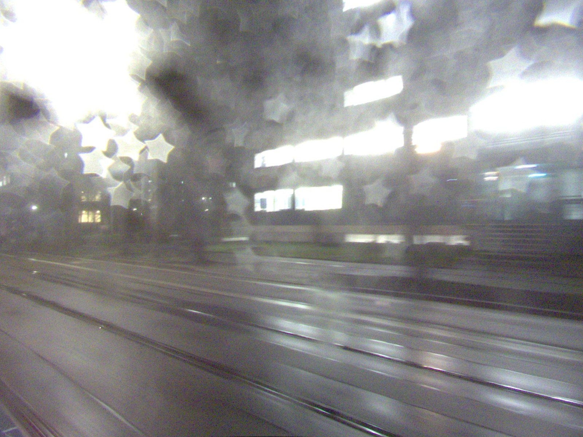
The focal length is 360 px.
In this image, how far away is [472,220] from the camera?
15760 millimetres

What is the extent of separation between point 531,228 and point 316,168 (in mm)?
12818

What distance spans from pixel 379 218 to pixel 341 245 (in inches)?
170

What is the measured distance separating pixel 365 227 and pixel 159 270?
14.4 meters

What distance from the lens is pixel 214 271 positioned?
1196 cm

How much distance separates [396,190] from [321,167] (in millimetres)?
6107

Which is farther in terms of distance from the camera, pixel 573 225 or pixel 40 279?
pixel 573 225

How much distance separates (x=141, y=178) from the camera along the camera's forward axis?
34.9 metres

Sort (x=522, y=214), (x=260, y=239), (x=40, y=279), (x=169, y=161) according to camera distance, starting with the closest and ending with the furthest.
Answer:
(x=40, y=279)
(x=522, y=214)
(x=260, y=239)
(x=169, y=161)

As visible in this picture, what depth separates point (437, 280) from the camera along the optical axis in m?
8.49

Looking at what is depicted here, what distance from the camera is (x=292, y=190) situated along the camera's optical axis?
26495mm

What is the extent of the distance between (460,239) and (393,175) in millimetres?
17862

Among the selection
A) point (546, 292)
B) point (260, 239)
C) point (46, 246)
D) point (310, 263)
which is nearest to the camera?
point (546, 292)

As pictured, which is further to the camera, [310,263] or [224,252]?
[224,252]

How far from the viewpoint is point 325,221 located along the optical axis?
24.7 metres

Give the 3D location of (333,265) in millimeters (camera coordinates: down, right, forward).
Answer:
(1573, 1447, 12667)

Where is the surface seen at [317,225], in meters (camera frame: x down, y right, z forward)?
(0.47, 1.74, 25.04)

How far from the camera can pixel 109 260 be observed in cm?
1471

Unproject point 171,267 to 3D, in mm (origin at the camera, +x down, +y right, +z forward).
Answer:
(1696, -4294, 12736)

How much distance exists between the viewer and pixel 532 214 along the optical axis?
1640 cm

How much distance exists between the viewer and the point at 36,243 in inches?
930

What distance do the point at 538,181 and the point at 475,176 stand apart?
3248mm
